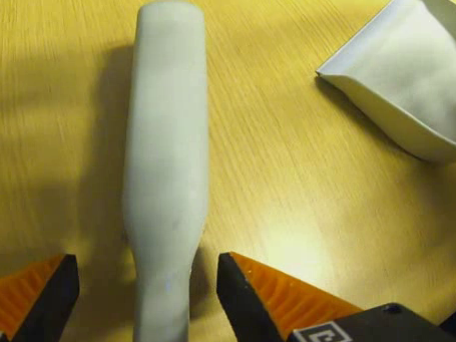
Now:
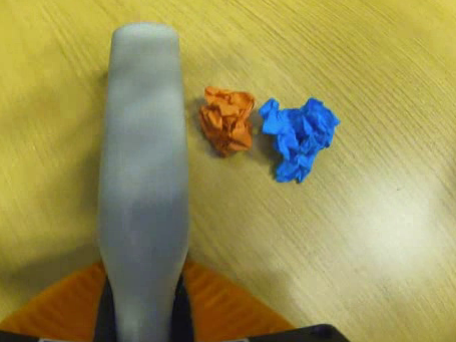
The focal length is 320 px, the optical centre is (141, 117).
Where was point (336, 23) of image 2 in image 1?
out of view
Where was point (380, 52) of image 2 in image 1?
out of view
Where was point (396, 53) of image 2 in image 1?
out of view
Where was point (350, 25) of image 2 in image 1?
out of view
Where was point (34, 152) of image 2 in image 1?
out of view
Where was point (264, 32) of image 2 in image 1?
out of view
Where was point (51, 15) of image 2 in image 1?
out of view
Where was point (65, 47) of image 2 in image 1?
out of view
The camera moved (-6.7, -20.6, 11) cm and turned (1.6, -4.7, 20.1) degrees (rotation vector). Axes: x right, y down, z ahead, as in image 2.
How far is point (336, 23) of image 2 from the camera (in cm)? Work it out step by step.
In image 1: out of view, so can't triangulate
Depth by eye ≈ 18.3 cm
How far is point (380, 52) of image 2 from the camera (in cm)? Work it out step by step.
In image 1: out of view, so can't triangulate
Depth by eye ≈ 16.7 cm
